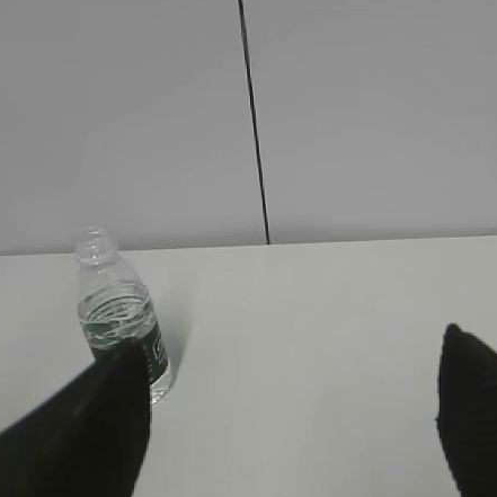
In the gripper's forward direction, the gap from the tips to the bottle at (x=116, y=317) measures 29.5 cm.
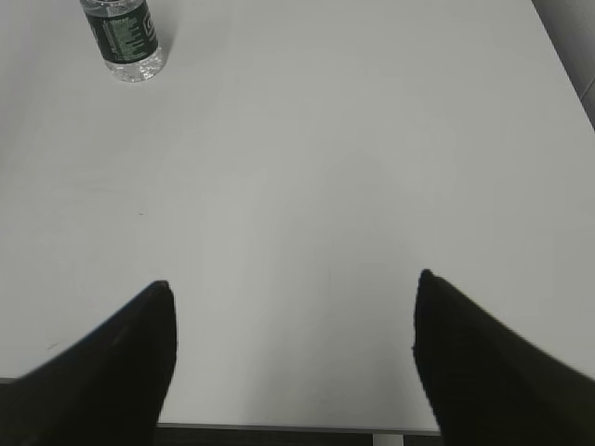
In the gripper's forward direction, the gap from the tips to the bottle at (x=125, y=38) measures 38.0 cm.
